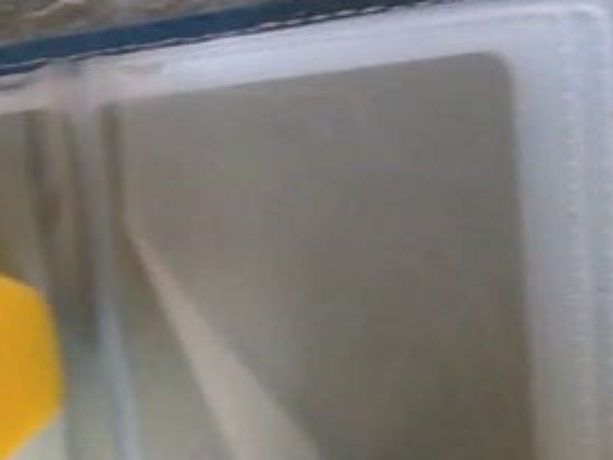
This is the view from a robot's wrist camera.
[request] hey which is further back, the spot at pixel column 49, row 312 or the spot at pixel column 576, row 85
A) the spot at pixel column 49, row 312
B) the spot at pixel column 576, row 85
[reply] A
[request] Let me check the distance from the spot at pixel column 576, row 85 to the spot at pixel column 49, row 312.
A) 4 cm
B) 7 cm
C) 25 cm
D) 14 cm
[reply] B
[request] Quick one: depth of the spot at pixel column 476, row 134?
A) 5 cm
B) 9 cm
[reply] B
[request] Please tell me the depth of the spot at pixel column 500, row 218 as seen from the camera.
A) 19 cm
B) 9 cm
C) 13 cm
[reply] B
